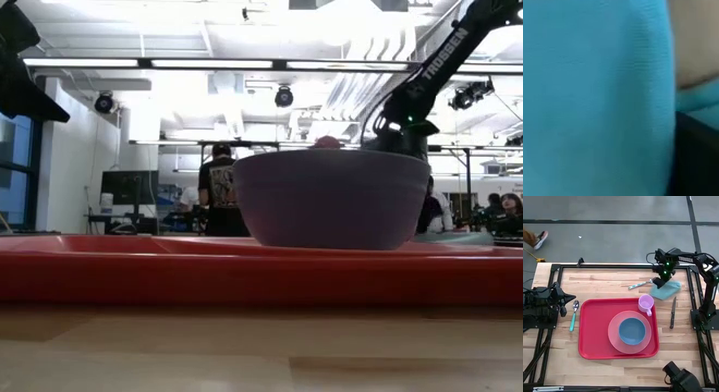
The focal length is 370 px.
Let me know the depth of the folded cloth at x=536, y=94. (in cm) Approx. 11.2 centimetres
In this picture, how far from the camera is the spot at pixel x=548, y=43 in cm? Approx. 10.5 centimetres
Where along the depth axis is the spot at pixel x=697, y=39, counting from the camera in cm? Approx. 11.5 centimetres
Figure out whether the spot at pixel x=528, y=180 or the spot at pixel x=671, y=83 is nearer the camera. The spot at pixel x=671, y=83
How far from the spot at pixel x=671, y=83 is the folded cloth at x=536, y=94 in cm? Approx. 3.9 centimetres
How far from the camera would you say the spot at pixel x=539, y=164 is in cm? Approx. 12.2 centimetres
Would you say the spot at pixel x=712, y=31 lies more than 5 centimetres from where the camera is? Yes
